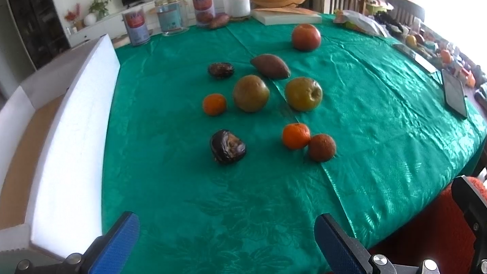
Prompt: If depth is the z coordinate along the optical axis, pointing away from the lens, is the depth of the red apple lower than that of the dark wrinkled fruit at (227, 146)?
Response: no

Prompt: If the small tangerine at (214, 103) got shoved toward the red apple, would it move to the right from the camera's view?
Response: yes

Prompt: If one person said the small tangerine at (214, 103) is left of the red apple and another said the red apple is left of the small tangerine at (214, 103), which claim would be wrong, the first claim or the second claim?
Response: the second claim

Prompt: Turn the image a quarter turn anticlockwise: which of the brownish round fruit at (321, 147) or the sweet potato is then nearer the right-hand edge?
Response: the brownish round fruit

Prompt: If you moved straight from the lens to each object at the same pace, which trip, to the brownish round fruit at (321, 147) or the red apple, would be slower?
Response: the red apple

Prompt: In a top-bottom mirrored copy of this photo, which side shows the brownish round fruit at (321, 147), left or right?
Response: right

